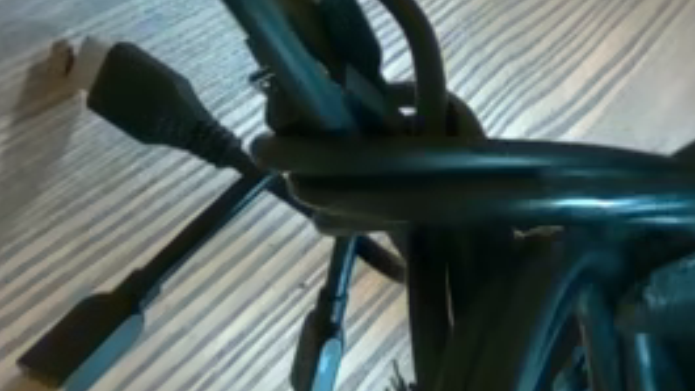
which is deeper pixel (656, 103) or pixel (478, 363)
pixel (656, 103)
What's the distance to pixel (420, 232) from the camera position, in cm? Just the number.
11.6
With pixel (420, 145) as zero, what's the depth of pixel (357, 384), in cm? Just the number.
24.8
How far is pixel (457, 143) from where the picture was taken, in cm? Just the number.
11.2
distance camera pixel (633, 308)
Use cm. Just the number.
11.8
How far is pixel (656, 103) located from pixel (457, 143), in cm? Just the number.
50.3
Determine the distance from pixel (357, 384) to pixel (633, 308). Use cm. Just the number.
25.3
